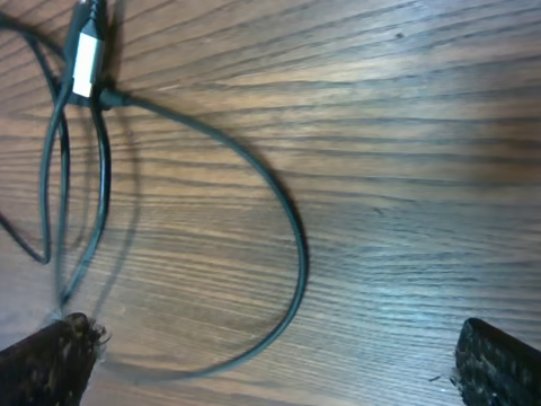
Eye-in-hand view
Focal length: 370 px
> how much deeper in the frame is the surface at (161, 232) than the surface at (216, 33)
Give it in millimeters. Leave out the unit.
57
> how much deeper in the frame is the surface at (227, 268) than the surface at (149, 42)
Give it in millimeters. Leave out the unit.
28
> how much deeper in the frame is the surface at (121, 87) than the surface at (381, 280)
Give it in millimeters. Leave out the unit.
27
> Estimate how far from the lens the surface at (429, 224) is. Give it in millimeters. Leave out the unit.
136
> Please compute the straight-line distance between the surface at (121, 87) and the surface at (227, 268). Give it in millimeters. Leave out the unit.
104
> Any idea how far the surface at (429, 224) is from the surface at (381, 280)? Give it in millimeters. Leave out the unit.
33
